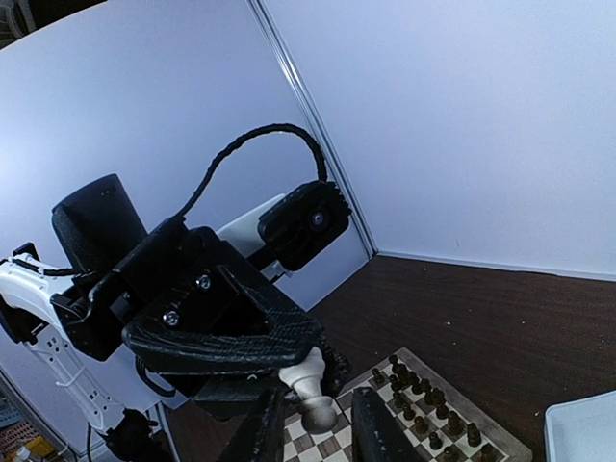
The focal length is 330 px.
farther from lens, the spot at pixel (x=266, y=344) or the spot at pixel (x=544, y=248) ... the spot at pixel (x=544, y=248)
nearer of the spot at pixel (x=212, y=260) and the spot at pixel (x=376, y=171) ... the spot at pixel (x=212, y=260)
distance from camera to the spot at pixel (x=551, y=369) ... 34.0 centimetres
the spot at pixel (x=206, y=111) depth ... 71.3 centimetres
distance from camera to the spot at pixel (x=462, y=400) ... 35.8 centimetres
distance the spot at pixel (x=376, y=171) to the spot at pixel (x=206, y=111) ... 44.3 centimetres
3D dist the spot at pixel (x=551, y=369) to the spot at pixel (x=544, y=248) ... 26.3 centimetres
